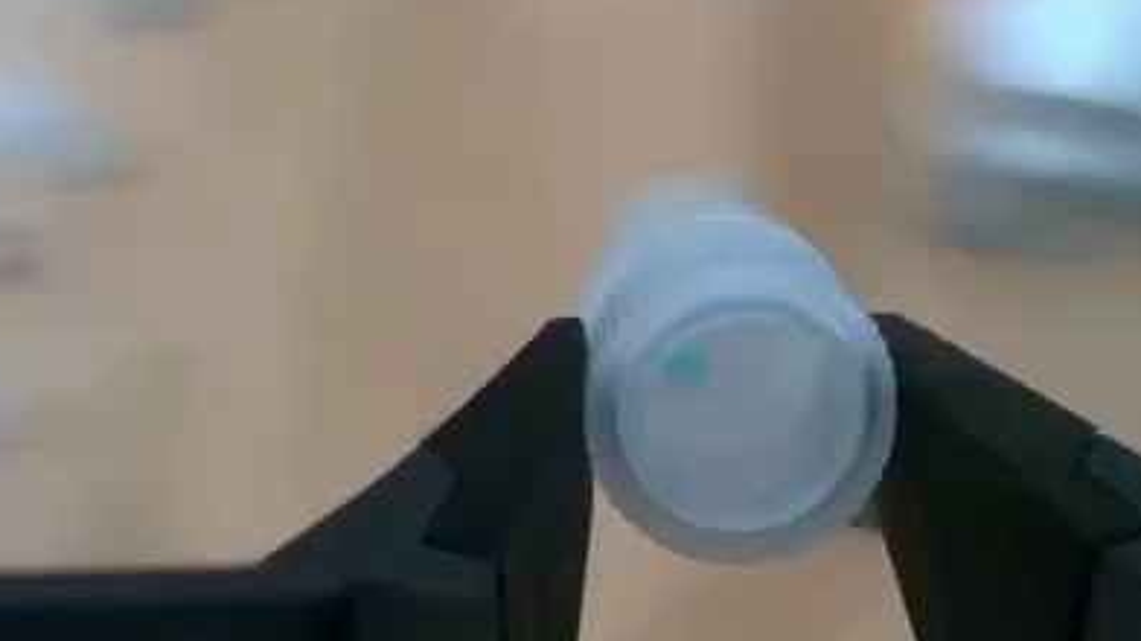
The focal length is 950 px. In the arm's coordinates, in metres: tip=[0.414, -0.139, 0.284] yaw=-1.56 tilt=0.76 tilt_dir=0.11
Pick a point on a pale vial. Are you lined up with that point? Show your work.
Pale vial: at (726, 406)
Spot straight below the gripper: (737, 374)
Gap right in the image ~ -0.002 m
Gap up in the image ~ -0.007 m
Image right, in the arm's axes = (cos(yaw), sin(yaw)) = (cos(-1.56), sin(-1.56)) = (0.011, -1.000)
Image up, in the arm's axes = (-sin(yaw), cos(yaw)) = (1.000, 0.011)
Move = gap right * image right + gap up * image up = -0.002 * (0.011, -1.000) + (-0.007) * (1.000, 0.011) = (-0.007, 0.002) m
New position = tip + move = (0.414, -0.139) + (-0.007, 0.002) = (0.407, -0.137) m
Distance to move = sqrt((-0.007)**2 + 0.002**2) = 0.007 m
Lined up (within 0.02 m)? 0.007 < 0.02, so yes
